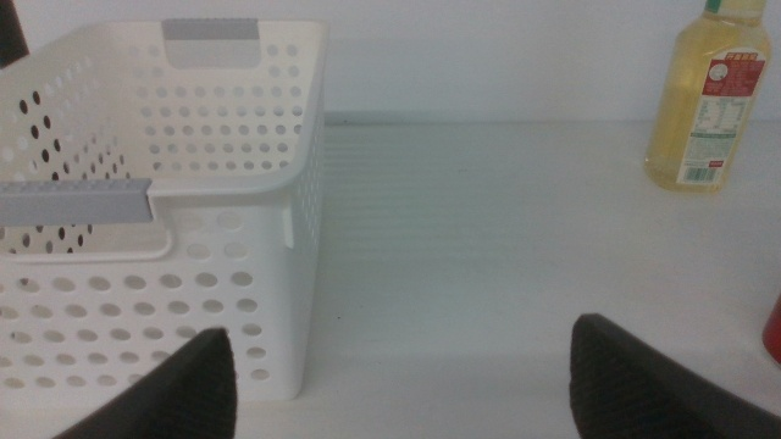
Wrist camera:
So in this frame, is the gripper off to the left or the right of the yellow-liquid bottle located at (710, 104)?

left

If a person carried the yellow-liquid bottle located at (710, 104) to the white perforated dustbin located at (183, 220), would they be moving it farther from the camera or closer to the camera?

closer

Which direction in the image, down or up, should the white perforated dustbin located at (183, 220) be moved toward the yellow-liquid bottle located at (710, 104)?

up

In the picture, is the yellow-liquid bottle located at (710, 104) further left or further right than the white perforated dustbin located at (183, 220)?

right

